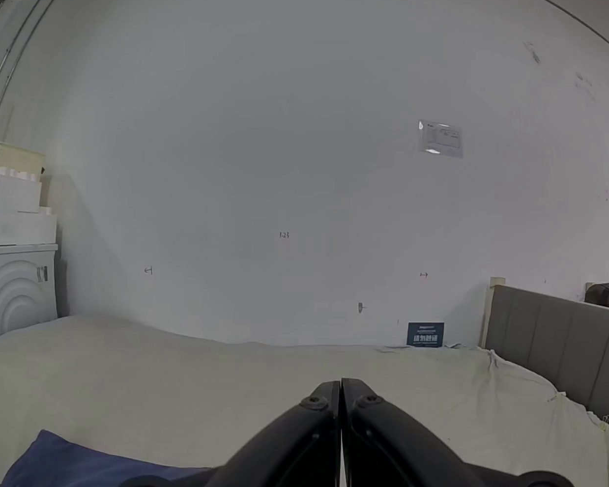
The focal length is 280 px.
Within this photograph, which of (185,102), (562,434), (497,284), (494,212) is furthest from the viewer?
(185,102)

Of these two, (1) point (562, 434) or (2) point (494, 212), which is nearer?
(1) point (562, 434)

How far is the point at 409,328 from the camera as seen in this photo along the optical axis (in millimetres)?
1120

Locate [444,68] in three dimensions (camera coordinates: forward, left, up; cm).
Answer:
(113.2, -67.7, 91.8)

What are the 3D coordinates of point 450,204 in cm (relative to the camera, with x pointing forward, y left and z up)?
(112.2, -64.3, 18.4)

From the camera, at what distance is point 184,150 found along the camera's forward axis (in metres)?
1.195

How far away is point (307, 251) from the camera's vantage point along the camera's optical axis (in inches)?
45.37

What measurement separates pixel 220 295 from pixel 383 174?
0.868 meters

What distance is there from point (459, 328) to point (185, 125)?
1.603 meters

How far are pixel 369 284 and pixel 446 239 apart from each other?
0.399 meters

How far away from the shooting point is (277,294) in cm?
115.4

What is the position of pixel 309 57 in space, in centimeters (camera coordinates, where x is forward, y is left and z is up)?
(116.9, 0.6, 90.0)

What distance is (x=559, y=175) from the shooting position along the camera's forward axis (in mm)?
1085

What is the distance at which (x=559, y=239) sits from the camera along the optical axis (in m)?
1.079

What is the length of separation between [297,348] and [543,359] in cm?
90.0

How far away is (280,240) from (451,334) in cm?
88.0

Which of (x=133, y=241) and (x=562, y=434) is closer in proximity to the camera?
(x=562, y=434)

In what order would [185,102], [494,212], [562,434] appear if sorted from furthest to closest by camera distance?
[185,102] > [494,212] > [562,434]

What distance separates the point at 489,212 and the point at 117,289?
1.842m

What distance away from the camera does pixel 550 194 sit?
1.087 metres

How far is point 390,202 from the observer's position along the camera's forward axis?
1.138m

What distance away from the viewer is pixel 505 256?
3.607 ft

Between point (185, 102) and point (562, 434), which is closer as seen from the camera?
point (562, 434)
